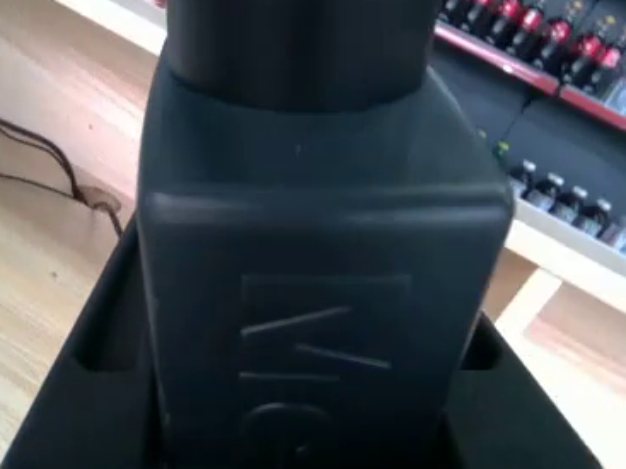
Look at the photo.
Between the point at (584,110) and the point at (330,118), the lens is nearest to the point at (330,118).
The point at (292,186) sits 5 centimetres from the camera.
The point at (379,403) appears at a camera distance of 7 centimetres.
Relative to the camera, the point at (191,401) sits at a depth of 6 centimetres.
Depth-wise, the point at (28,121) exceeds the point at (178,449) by 46 centimetres.
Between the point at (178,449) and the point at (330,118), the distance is 4 centimetres.
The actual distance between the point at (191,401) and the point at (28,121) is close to 56 centimetres.
